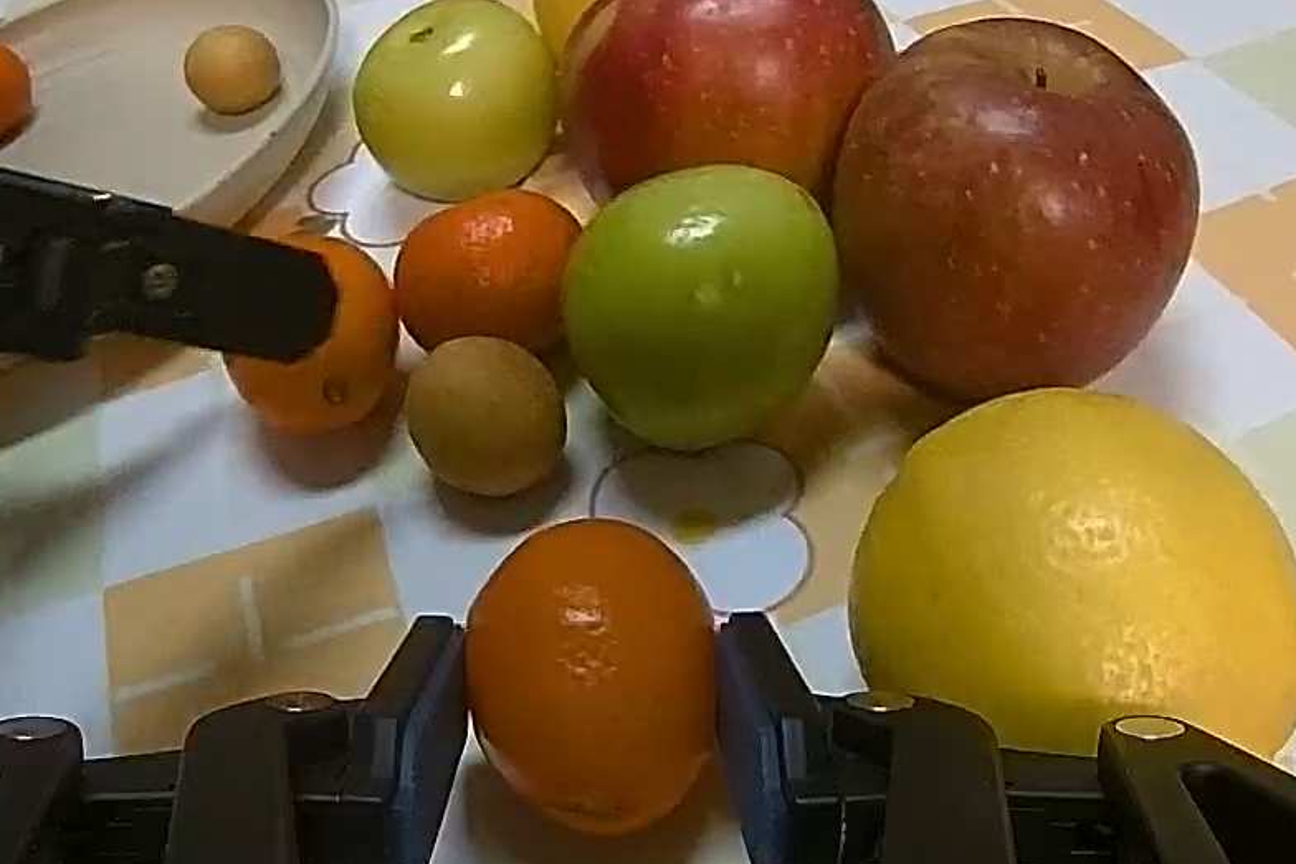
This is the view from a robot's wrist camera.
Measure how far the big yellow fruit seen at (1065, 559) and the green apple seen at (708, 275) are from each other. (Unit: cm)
Estimated: 8.0 centimeters.
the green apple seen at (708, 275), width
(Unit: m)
Maybe 0.045 meters.
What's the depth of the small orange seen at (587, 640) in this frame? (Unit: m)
About 0.131 meters.
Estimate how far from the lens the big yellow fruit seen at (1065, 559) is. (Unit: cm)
12.8 centimeters from the camera.
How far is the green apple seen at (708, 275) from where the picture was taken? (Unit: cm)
It's 19.2 centimeters away.
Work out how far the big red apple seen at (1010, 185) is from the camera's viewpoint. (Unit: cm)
About 17.3 centimeters from the camera.
